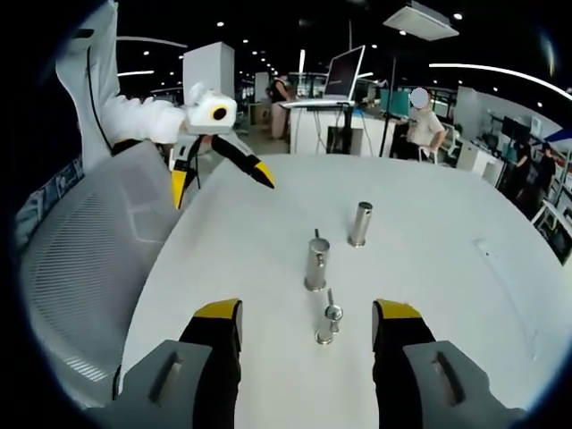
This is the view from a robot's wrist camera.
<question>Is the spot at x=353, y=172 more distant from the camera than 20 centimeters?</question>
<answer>Yes</answer>
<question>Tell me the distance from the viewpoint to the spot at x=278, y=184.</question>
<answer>Approximately 41.4 centimeters</answer>
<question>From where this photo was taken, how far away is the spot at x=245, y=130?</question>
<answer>Approximately 414.9 centimeters</answer>
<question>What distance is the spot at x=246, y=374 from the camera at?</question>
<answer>Approximately 12.5 centimeters</answer>
